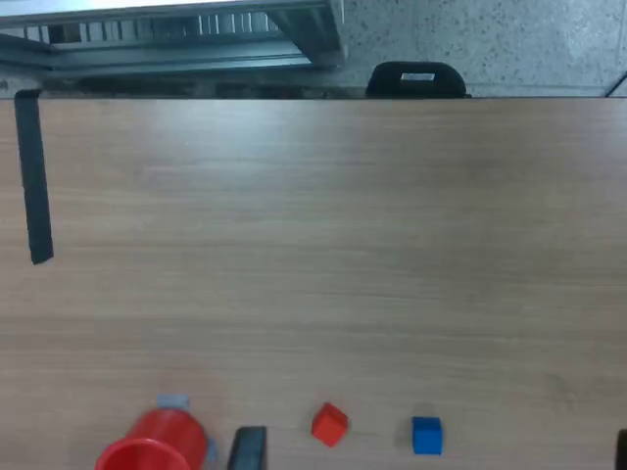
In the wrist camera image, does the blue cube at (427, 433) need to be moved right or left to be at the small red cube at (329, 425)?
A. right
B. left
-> B
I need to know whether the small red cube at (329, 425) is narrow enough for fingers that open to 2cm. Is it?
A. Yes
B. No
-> B
